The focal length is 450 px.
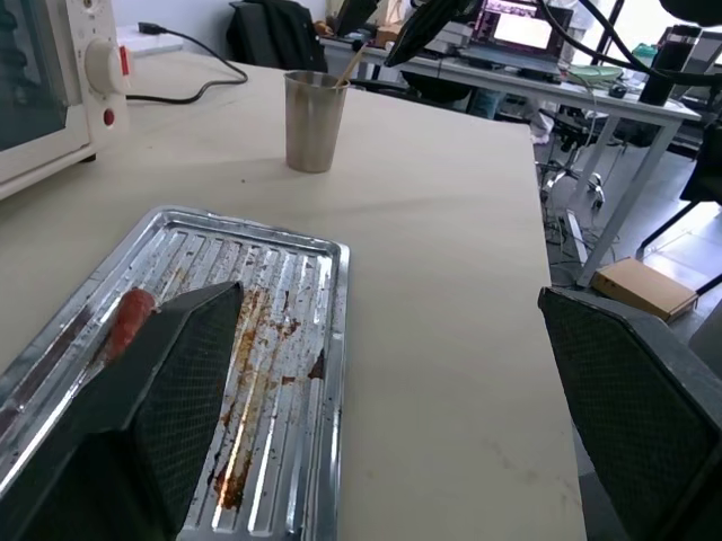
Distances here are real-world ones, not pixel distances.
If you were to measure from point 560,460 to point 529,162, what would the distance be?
47.4 centimetres

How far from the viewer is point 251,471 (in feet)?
0.566

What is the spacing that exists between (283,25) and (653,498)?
60.73 inches

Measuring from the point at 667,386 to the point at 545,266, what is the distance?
313 millimetres

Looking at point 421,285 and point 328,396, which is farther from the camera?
point 421,285

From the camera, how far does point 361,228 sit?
1.175 ft

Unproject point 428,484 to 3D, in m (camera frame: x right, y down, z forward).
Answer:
(0.029, 0.087, 0.183)

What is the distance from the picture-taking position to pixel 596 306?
0.261 ft

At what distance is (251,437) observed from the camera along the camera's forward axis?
7.29 inches

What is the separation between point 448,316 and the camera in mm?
279

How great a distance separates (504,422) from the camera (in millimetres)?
218

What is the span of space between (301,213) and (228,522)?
251mm

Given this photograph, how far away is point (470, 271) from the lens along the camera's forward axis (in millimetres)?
331

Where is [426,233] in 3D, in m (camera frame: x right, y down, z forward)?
(0.057, -0.034, 0.369)

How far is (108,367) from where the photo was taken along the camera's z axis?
0.063 meters

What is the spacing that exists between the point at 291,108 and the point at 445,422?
323 mm

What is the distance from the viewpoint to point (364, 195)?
0.419m

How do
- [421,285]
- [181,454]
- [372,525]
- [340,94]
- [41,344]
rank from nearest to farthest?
[181,454] < [372,525] < [41,344] < [421,285] < [340,94]

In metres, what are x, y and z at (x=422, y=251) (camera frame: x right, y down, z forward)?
(0.049, -0.018, 0.341)

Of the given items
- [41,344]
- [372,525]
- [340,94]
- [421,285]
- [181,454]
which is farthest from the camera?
[340,94]

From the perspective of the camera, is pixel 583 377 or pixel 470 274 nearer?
pixel 583 377

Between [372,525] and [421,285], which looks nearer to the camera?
[372,525]
